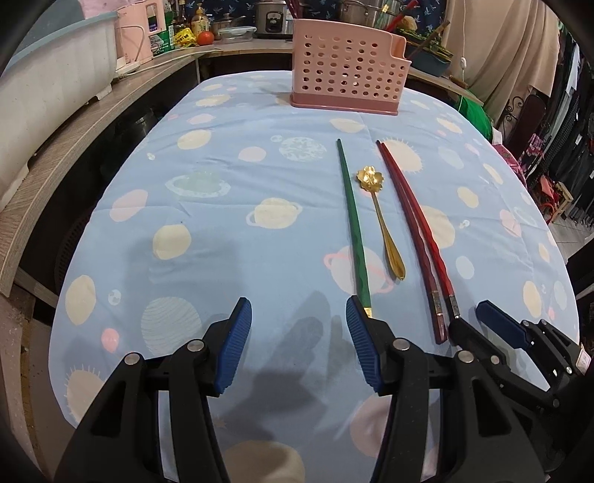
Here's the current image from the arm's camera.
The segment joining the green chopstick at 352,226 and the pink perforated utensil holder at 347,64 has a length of 255 mm.
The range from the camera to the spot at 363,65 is 250 mm.
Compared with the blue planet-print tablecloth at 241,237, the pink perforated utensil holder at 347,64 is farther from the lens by 81 mm.
